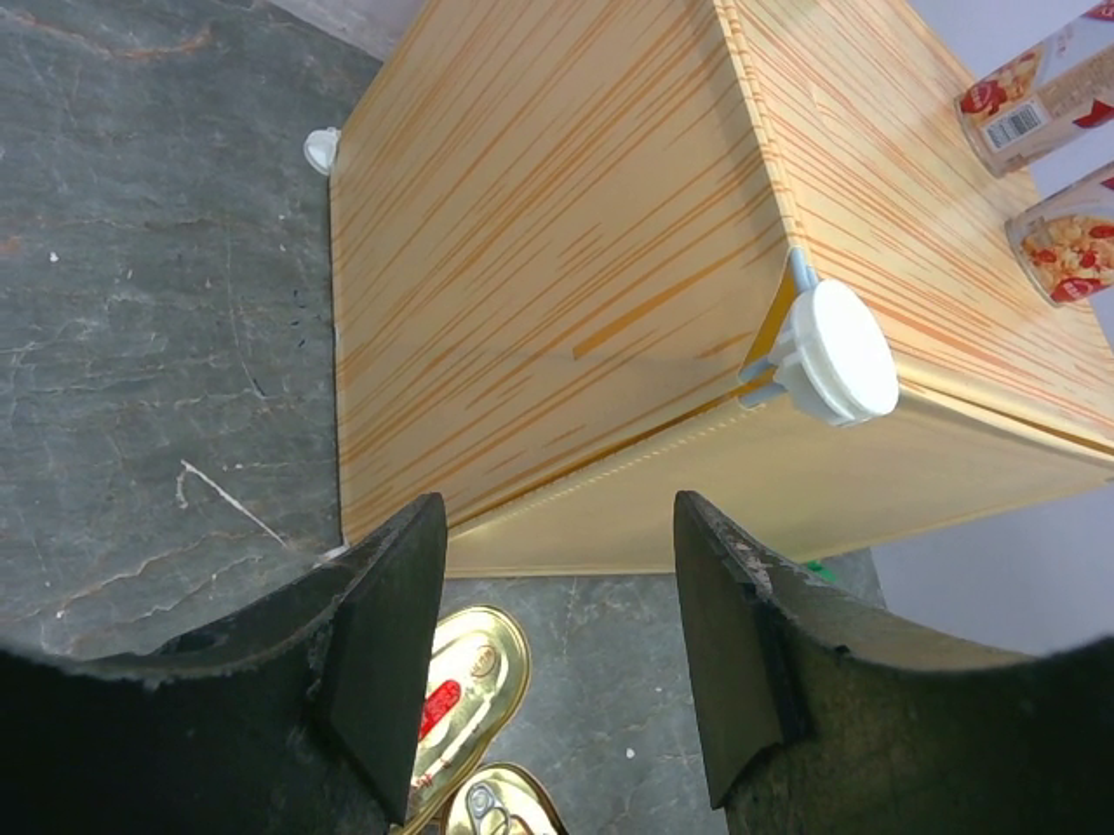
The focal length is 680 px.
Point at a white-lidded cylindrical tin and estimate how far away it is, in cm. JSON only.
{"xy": [1041, 100], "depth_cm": 41.2}
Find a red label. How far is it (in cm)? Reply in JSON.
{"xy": [442, 700], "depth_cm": 35.2}
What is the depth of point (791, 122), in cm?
21.8
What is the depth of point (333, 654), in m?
0.07
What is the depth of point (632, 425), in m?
0.22
